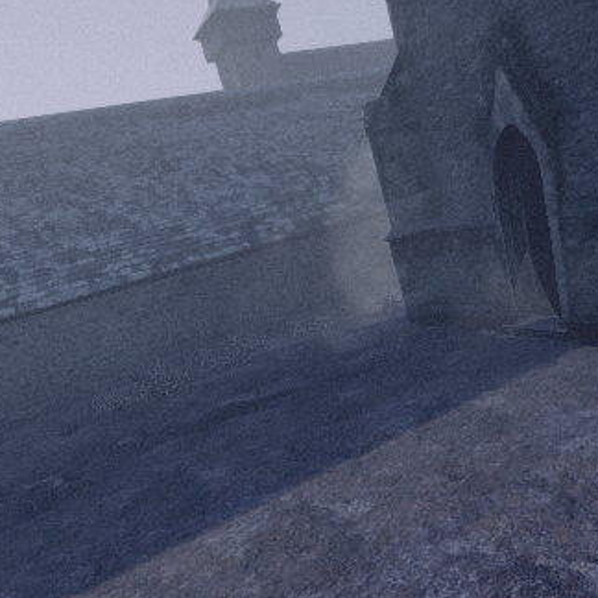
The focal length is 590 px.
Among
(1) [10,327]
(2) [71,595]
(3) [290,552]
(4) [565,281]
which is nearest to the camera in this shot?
(3) [290,552]

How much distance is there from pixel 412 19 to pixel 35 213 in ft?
45.4

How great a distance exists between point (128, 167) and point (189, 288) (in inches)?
229

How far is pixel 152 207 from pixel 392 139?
1044 cm

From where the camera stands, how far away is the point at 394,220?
14985 millimetres

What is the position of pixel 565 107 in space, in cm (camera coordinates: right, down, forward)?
(473, -332, 1040)

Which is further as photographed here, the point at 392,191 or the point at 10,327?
the point at 10,327

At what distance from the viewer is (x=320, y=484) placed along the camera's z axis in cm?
812

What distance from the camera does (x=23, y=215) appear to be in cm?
2145

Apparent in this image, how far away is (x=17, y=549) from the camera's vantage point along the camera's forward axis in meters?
9.18

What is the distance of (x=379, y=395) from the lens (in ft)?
36.5

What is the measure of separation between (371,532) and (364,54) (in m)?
42.2

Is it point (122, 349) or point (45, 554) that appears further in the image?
point (122, 349)

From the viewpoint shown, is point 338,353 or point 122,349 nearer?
point 338,353

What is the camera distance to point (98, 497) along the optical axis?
1029 cm

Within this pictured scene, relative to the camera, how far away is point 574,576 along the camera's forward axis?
4636mm

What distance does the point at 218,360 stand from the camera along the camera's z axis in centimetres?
1795

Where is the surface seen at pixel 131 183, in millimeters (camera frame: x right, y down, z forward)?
(-5574, -3791, 22987)

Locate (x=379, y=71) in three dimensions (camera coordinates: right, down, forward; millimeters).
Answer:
(4166, -10737, 30394)

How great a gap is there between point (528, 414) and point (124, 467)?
7501 mm

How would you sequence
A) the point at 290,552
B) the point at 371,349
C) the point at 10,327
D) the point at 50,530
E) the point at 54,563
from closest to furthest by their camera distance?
the point at 290,552 → the point at 54,563 → the point at 50,530 → the point at 371,349 → the point at 10,327

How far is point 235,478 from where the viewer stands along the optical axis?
9272 mm

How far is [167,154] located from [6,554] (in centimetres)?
1782
